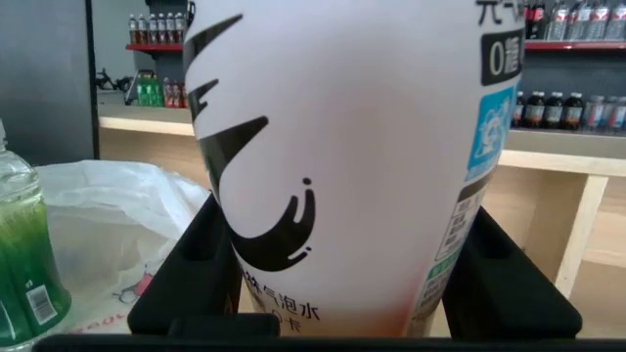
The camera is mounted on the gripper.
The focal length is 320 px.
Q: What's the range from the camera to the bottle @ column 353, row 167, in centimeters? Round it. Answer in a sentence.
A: The bottle @ column 353, row 167 sits 6 cm from the camera.
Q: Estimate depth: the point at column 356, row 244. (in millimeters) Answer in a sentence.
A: Relative to the camera, the point at column 356, row 244 sits at a depth of 63 mm.
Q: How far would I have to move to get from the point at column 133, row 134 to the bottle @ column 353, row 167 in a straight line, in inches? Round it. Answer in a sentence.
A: A string stretched from the point at column 133, row 134 to the bottle @ column 353, row 167 would measure 24 in.
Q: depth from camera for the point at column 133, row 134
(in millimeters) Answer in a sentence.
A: From the viewpoint of this photo, the point at column 133, row 134 is 564 mm away.
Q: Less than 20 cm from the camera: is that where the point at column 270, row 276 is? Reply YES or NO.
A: YES
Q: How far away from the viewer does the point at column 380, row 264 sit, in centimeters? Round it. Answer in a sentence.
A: The point at column 380, row 264 has a depth from the camera of 7 cm.
